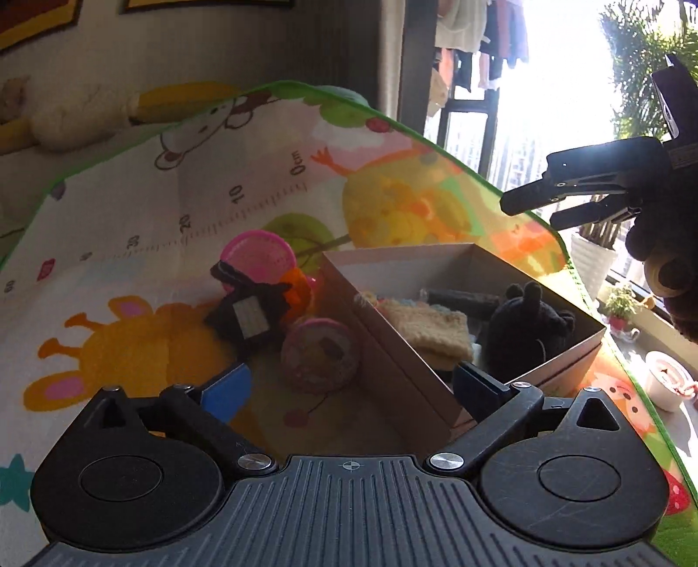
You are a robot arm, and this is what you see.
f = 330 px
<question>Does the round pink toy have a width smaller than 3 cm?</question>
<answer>No</answer>
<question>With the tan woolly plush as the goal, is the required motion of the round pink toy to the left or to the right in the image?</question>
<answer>Right</answer>
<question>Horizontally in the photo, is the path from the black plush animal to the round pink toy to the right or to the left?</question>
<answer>Left</answer>
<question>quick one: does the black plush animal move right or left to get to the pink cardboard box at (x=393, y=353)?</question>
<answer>Left</answer>
